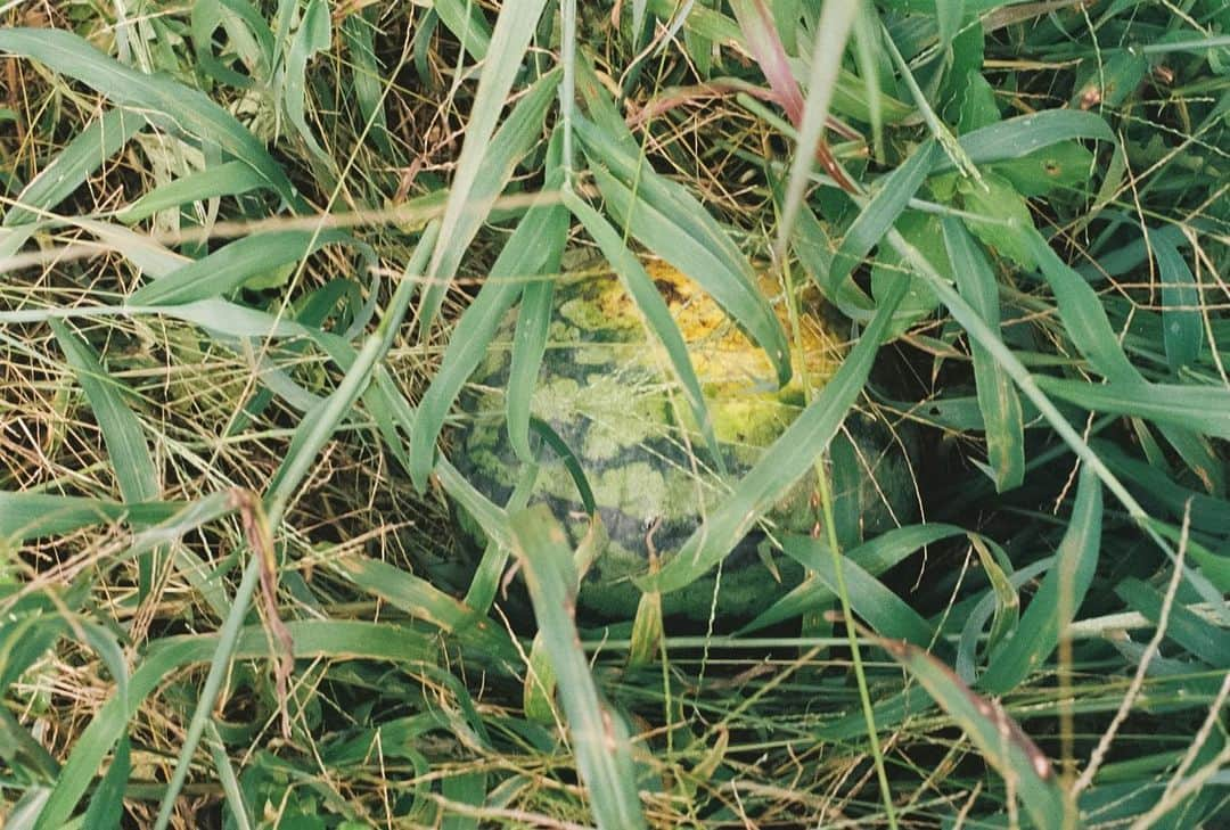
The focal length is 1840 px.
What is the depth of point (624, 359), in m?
1.03
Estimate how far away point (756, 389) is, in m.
1.00
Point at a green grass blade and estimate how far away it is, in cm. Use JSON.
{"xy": [780, 461], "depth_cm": 91.7}
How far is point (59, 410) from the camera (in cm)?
113.0
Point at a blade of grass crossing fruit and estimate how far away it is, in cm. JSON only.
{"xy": [486, 321], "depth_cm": 92.5}
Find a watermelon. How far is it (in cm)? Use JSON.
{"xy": [664, 441], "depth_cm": 101.9}
